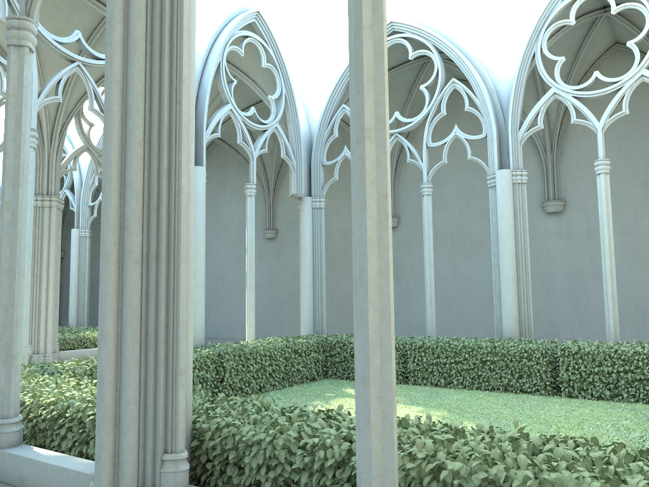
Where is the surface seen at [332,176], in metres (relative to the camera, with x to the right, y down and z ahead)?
(0.26, -2.16, 18.12)

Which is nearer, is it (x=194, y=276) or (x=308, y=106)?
(x=194, y=276)

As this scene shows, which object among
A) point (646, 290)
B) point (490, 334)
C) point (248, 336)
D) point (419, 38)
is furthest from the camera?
point (490, 334)

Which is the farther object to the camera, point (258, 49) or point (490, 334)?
point (490, 334)

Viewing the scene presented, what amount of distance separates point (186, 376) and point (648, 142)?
1319 centimetres

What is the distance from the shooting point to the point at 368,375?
2572 millimetres

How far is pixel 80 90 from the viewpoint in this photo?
12.9 m

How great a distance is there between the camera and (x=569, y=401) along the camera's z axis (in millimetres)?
8699

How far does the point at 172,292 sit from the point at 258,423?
116 centimetres

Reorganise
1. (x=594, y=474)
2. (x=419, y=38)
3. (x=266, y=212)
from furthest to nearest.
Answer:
(x=266, y=212)
(x=419, y=38)
(x=594, y=474)

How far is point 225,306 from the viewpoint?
2029 cm

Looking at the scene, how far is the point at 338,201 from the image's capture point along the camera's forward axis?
17.9 meters

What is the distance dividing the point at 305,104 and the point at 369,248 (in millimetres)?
12543

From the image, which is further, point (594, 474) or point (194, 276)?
point (194, 276)

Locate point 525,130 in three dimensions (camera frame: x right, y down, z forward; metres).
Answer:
(3.81, -2.14, 10.68)

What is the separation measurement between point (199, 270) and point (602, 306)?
964cm

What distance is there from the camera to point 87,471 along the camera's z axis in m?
3.70

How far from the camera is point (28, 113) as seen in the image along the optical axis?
15.5 feet

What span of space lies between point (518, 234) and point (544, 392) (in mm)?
2943

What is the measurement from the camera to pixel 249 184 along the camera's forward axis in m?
11.5

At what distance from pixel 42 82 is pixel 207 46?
4060 millimetres

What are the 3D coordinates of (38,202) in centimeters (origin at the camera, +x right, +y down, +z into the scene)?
(-632, -90, 1244)

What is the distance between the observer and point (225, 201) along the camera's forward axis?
20.7 metres
